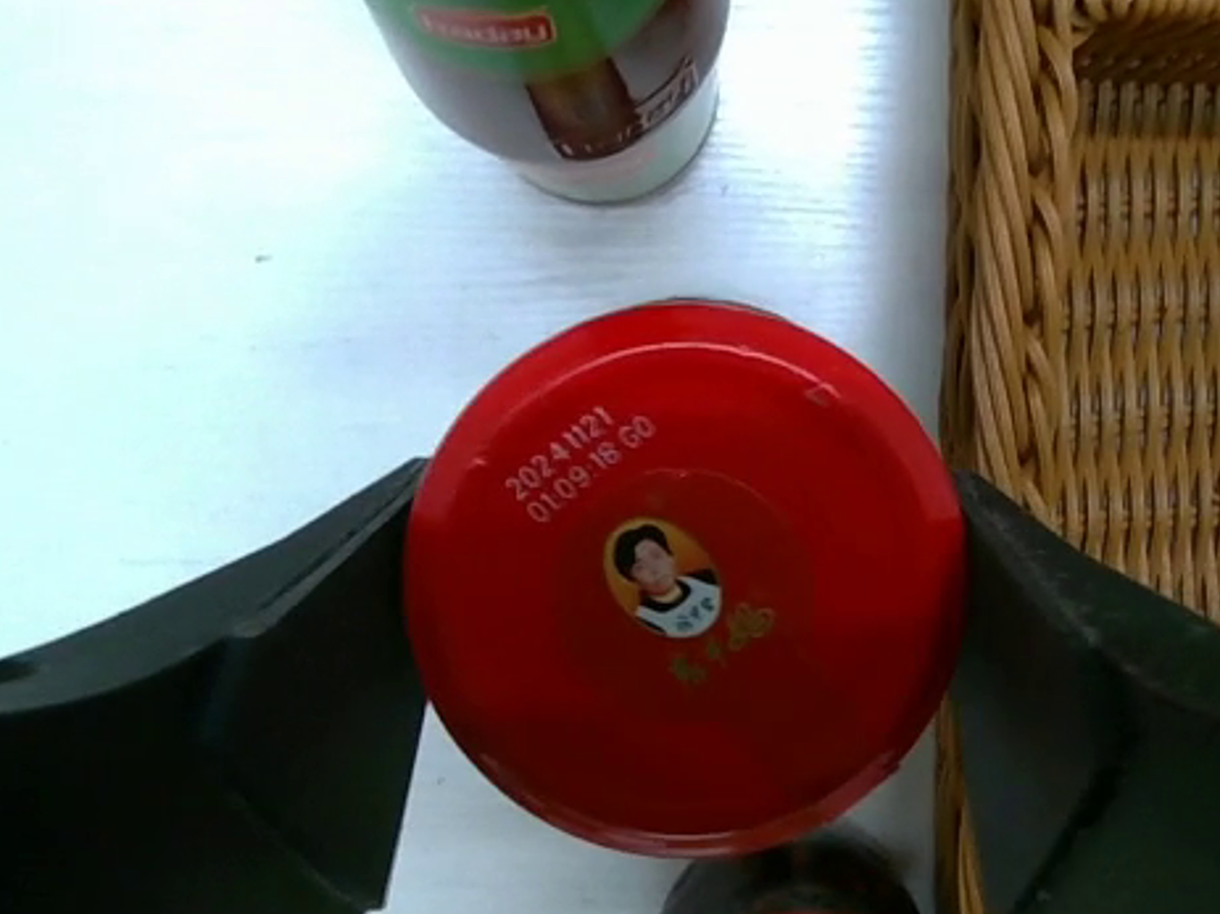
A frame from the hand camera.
**Question:** Could a parallel gripper set to 2 cm close around the red-lidded jar at (x=683, y=546)? Write 1 for yes and 0 for no.
**Answer:** 0

**Question:** What distance separates the red-lidded jar at (x=683, y=546) from the camera, in cm? Reply in plain English.
**Answer:** About 10.9 cm from the camera.

